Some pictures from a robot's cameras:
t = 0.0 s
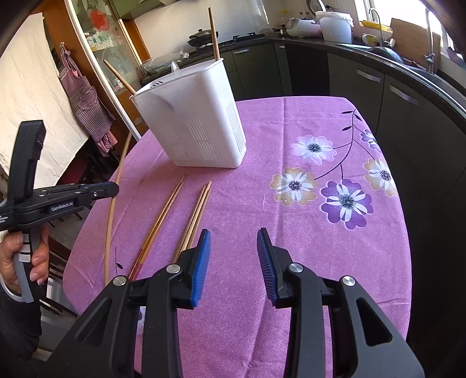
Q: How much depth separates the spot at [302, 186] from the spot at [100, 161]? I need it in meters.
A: 1.633 meters.
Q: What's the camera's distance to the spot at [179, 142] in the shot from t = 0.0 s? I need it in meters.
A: 0.263 meters.
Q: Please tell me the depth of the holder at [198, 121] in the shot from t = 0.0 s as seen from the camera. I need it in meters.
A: 0.217 meters.
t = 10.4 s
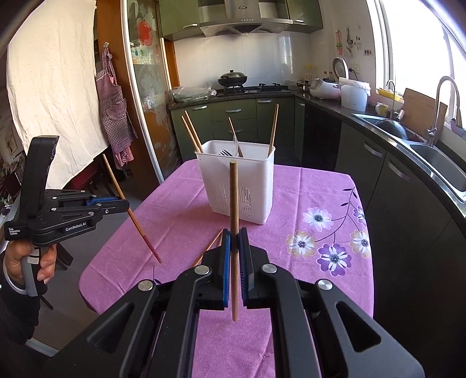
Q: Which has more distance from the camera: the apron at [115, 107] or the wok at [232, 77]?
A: The wok.
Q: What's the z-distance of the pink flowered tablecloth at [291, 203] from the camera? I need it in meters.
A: 0.414 meters.
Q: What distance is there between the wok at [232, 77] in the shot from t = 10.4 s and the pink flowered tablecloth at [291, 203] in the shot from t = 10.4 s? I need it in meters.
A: 1.672 meters.
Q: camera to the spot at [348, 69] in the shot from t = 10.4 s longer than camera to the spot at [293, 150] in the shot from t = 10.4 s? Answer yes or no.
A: No.
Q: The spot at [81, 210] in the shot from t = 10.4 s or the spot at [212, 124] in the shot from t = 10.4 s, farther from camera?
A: The spot at [212, 124] in the shot from t = 10.4 s.
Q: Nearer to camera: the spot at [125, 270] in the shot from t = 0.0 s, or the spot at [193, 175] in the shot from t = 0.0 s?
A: The spot at [125, 270] in the shot from t = 0.0 s.
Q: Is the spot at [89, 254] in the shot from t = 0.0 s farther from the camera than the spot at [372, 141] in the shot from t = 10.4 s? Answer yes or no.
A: No.
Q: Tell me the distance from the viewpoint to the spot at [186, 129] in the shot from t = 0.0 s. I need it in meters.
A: 0.234 meters.
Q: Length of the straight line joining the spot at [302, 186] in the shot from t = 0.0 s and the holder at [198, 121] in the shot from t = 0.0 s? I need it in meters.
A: 0.159 meters.
